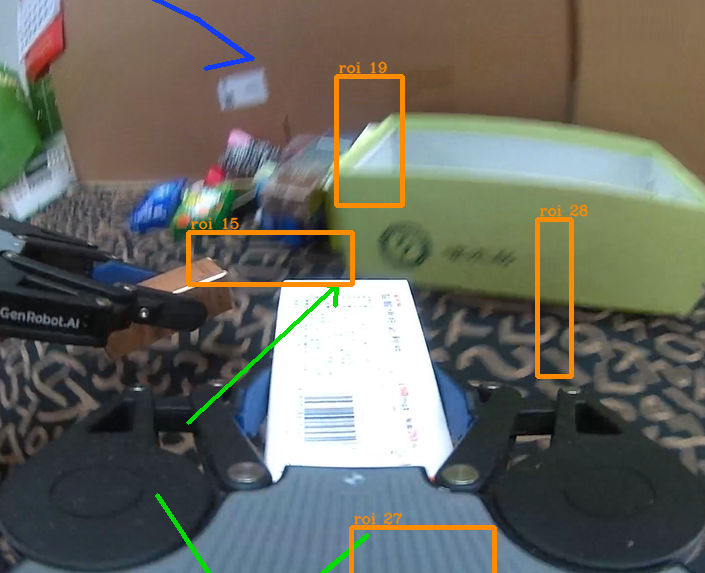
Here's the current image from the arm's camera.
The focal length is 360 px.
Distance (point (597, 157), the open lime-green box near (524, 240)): 16.6 centimetres.
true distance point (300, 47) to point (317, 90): 5.8 centimetres.
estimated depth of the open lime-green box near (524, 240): 21.6 centimetres.
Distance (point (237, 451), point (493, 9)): 39.3 centimetres.
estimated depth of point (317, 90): 38.0 centimetres.
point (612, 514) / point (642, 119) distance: 38.2 centimetres.
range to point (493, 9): 25.9 centimetres.
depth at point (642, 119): 24.8 centimetres.
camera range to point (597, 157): 27.5 centimetres.
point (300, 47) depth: 35.3 centimetres.
